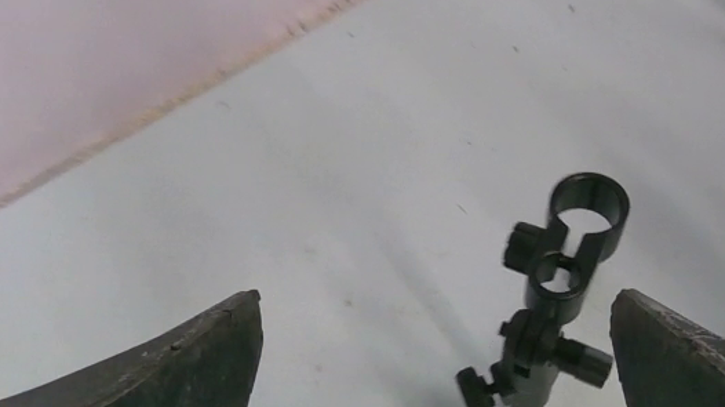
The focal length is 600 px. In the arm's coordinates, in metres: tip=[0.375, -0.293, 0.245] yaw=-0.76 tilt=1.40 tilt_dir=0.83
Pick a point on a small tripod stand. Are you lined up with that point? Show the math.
Small tripod stand: pixel (542, 353)
Going straight down, the gripper lands at: (465, 396)
Error right in the picture ≈ 0.027 m
Error up in the picture ≈ 0.002 m
Picture right, in the arm's axes = (cos(yaw), sin(yaw)) = (cos(-0.76), sin(-0.76)) = (0.725, -0.689)
Picture up, in the arm's axes = (-sin(yaw), cos(yaw)) = (0.689, 0.725)
Move = error right × picture right + error up × picture up = 0.027 × (0.725, -0.689) + 0.002 × (0.689, 0.725) = (0.021, -0.017) m
Target = tip + move = (0.375, -0.293) + (0.021, -0.017) = (0.396, -0.310) m
Length of the move = √(0.021² + (-0.017)²) = 0.027 m
Lined up (within 0.02 m)? 0.027 ≥ 0.02, so no
